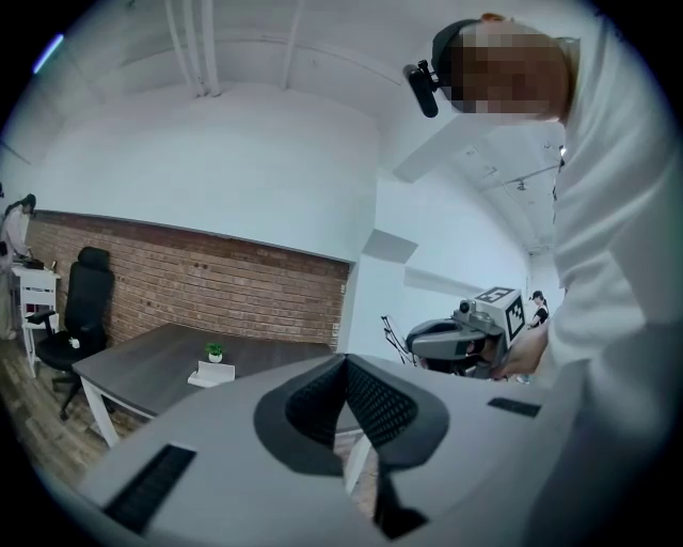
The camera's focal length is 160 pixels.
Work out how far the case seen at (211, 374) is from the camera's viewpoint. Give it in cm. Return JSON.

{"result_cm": 50.0}

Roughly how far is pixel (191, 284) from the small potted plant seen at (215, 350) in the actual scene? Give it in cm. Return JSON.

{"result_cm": 64.7}

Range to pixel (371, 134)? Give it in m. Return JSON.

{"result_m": 1.344}

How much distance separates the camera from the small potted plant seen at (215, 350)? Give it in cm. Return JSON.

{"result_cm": 59.9}

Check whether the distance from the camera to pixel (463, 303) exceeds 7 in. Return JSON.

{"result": true}

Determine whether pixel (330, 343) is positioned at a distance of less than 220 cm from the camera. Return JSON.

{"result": true}

